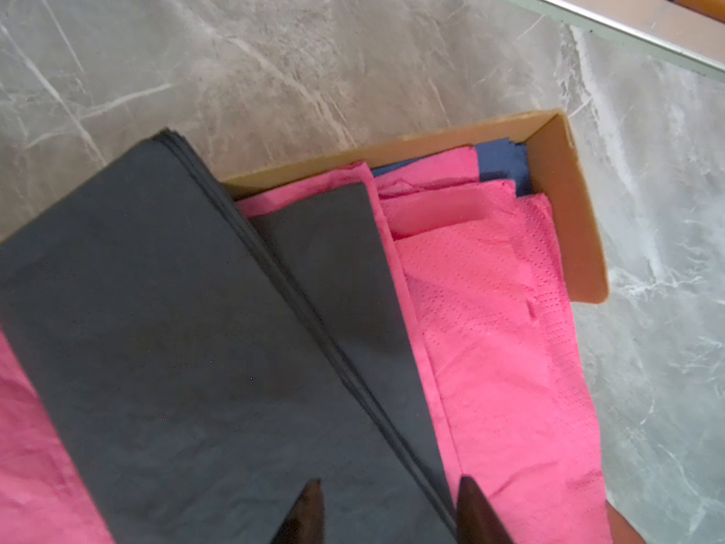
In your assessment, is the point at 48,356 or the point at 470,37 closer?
the point at 48,356

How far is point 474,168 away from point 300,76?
3.52 inches

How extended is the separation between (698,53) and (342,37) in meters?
0.173

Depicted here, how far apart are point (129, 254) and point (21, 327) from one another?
0.038 meters

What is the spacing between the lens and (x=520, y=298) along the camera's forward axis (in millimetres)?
126

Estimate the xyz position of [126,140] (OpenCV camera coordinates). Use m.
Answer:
(-0.099, -0.052, 0.169)

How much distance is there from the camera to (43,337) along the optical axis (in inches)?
4.83

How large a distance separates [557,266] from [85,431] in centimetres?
16.8

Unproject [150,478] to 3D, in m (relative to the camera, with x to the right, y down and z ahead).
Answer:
(-0.071, 0.065, 0.129)

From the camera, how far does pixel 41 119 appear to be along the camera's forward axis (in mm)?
168

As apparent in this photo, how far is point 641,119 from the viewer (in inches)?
6.73

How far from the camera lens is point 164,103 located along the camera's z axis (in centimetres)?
16.9

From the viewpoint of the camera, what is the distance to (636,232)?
0.171 m

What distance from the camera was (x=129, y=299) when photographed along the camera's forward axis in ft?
0.405

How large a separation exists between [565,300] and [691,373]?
108 millimetres

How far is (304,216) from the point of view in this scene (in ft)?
0.411

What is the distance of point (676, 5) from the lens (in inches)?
6.86

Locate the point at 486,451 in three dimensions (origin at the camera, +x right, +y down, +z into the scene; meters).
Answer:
(0.046, 0.062, 0.130)

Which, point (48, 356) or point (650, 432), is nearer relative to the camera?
point (48, 356)

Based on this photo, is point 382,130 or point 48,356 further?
point 382,130

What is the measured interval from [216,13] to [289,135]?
56 mm
